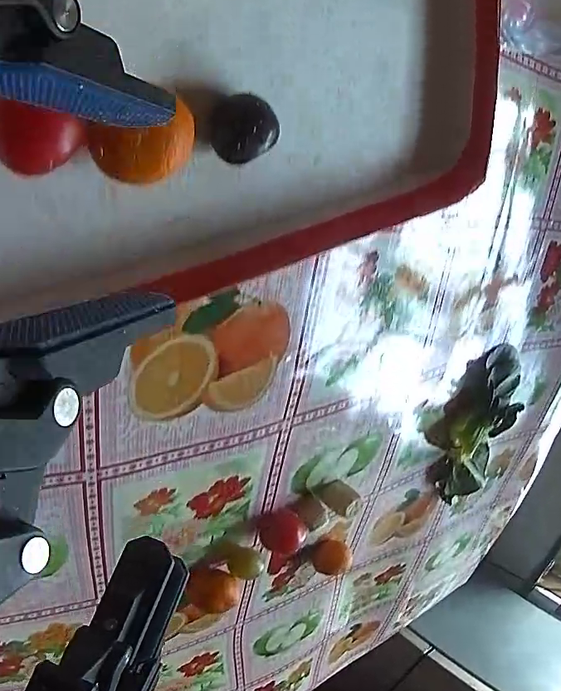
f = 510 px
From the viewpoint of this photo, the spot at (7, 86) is 6.8 cm away.
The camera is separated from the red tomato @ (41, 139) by 12.9 cm.
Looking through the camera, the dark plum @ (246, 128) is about 17.5 cm away.
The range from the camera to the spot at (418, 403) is 40.5 cm.
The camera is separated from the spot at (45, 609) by 27.3 cm.
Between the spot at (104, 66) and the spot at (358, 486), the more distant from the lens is the spot at (358, 486).
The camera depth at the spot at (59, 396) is 8.1 cm.
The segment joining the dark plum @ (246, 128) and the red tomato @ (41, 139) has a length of 7.8 cm.
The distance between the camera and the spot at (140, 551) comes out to 18.3 cm.
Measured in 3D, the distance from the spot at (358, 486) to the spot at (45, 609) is 25.9 cm.
